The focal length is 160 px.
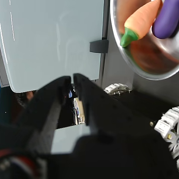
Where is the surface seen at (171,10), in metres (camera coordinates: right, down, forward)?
(0.148, -0.140, 0.223)

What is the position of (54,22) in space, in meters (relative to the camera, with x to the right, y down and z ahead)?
(-0.111, -0.221, 0.484)

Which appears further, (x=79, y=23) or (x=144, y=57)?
(x=79, y=23)

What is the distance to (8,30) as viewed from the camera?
44.0 cm

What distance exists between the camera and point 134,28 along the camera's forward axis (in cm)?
27.4

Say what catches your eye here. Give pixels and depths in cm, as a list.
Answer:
- carrot [141,21]: 27.0 cm
- pan [169,60]: 28.1 cm

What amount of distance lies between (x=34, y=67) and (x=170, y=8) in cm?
48.9

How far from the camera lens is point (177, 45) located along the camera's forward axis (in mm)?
266

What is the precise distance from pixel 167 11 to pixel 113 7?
0.116m

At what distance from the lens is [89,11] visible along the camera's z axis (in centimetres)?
49.3

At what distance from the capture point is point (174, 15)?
8.88 inches

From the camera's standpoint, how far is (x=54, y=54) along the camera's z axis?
554mm

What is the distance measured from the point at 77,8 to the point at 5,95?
13.608 ft

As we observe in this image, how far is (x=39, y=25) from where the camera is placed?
0.474 meters

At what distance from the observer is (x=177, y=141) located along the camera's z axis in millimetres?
241

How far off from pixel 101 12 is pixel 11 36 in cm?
31.8

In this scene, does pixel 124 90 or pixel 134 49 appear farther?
pixel 124 90
